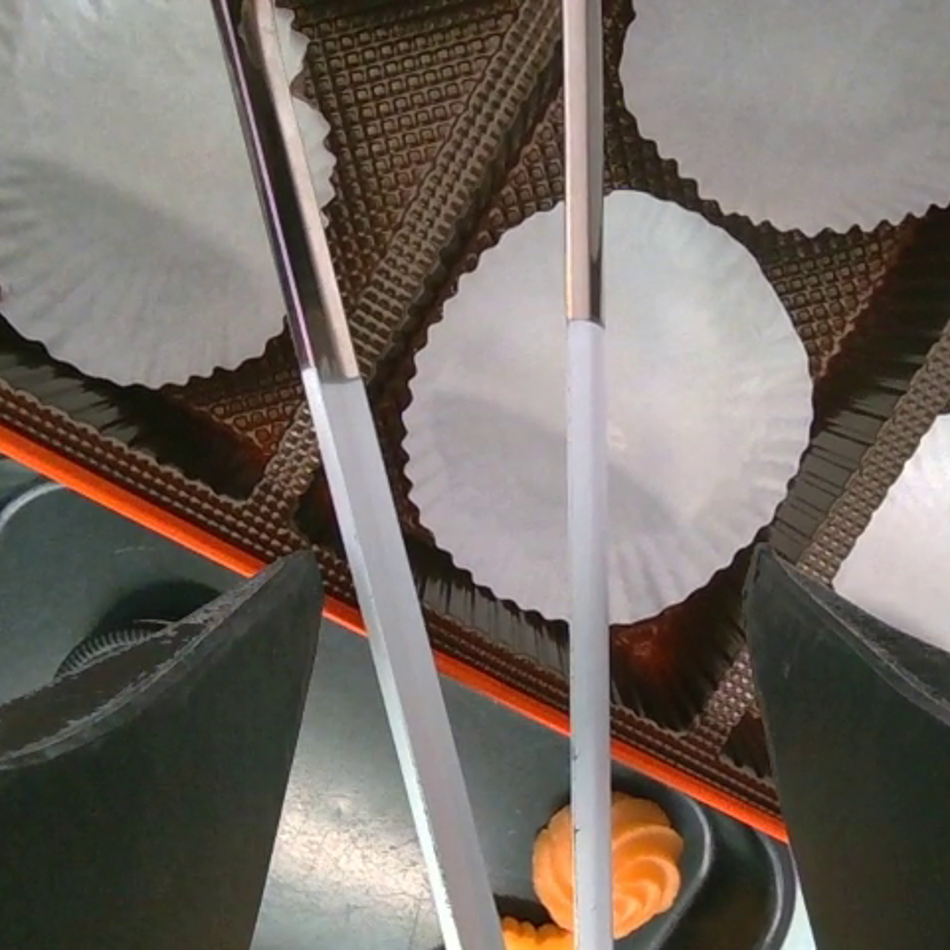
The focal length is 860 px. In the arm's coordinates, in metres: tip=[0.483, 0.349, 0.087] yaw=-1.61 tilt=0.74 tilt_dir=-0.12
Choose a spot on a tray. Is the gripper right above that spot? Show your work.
Tray: pixel (430, 70)
Where the gripper would land: (514, 511)
Error right in the picture ≈ -0.018 m
Error up in the picture ≈ 0.096 m
Picture right, in the arm's axes = (cos(yaw), sin(yaw)) = (cos(-1.61), sin(-1.61)) = (-0.039, -0.999)
Picture up, in the arm's axes = (-sin(yaw), cos(yaw)) = (0.999, -0.039)
Move = error right × picture right + error up × picture up = -0.018 × (-0.039, -0.999) + 0.096 × (0.999, -0.039) = (0.097, 0.014) m
Target = tip + move = (0.483, 0.349) + (0.097, 0.014) = (0.580, 0.363) m
Distance to move = √(0.097² + 0.014²) = 0.098 m
Lined up (within 0.02 m)? 0.098 ≥ 0.02, so no
